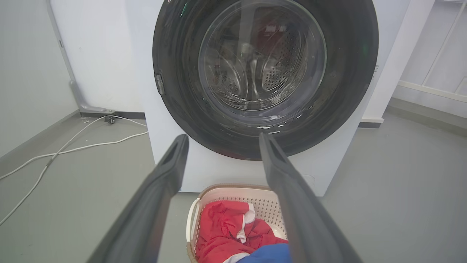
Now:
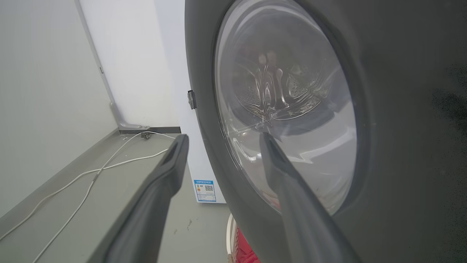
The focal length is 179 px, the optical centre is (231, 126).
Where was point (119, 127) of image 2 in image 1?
[79, 109]
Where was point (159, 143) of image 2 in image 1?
[124, 128]
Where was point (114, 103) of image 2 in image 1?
[75, 83]
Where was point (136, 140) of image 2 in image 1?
[98, 124]
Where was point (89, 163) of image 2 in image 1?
[43, 146]
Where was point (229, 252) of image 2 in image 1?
[188, 240]
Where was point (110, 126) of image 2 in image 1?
[69, 107]
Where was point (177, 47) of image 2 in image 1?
[144, 24]
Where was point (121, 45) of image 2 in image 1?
[86, 18]
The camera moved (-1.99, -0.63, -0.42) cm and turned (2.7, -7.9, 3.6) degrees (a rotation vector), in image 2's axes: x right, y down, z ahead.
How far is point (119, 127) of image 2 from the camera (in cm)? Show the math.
Same point in image 1: (79, 109)
Lens distortion: small
Without the rotation = (79, 109) rotated by (-2.7, 7.9, -3.6) degrees = (117, 127)
Shift in x = 117 - 119 = -2 px, too small to triangulate
Estimated depth: about 121.3 cm
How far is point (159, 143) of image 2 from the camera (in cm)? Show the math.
Same point in image 1: (124, 128)
Lens distortion: small
Without the rotation = (124, 128) rotated by (-2.7, 7.9, -3.6) degrees = (155, 142)
Shift in x = 155 - 159 = -4 px, too small to triangulate
Estimated depth: about 114.8 cm
